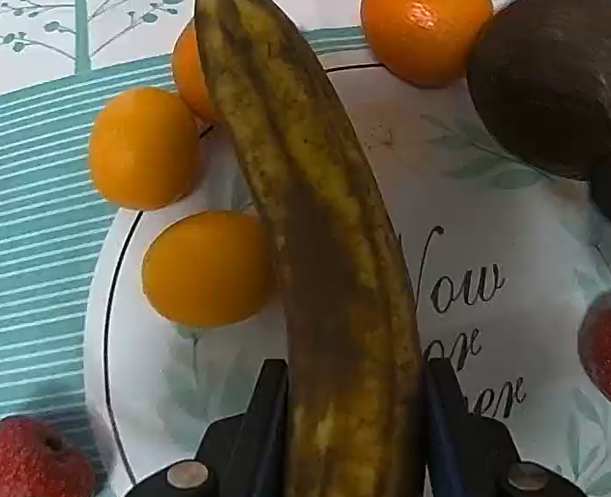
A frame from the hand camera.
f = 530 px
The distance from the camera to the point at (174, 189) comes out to 14.1 centimeters.
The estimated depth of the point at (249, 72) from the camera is 10.5 centimeters.
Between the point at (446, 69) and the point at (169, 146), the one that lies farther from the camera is the point at (446, 69).
